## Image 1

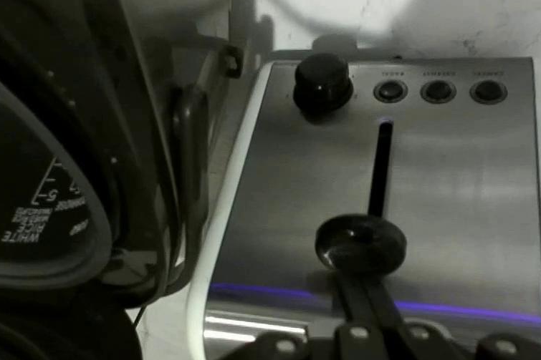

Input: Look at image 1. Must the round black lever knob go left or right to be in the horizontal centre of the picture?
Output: Left
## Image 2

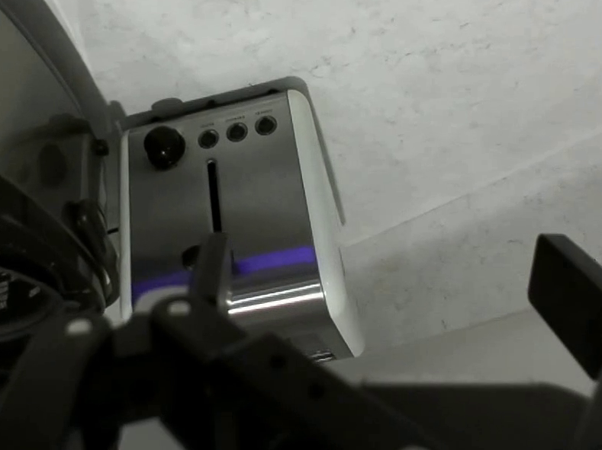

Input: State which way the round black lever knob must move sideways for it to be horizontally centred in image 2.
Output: Right
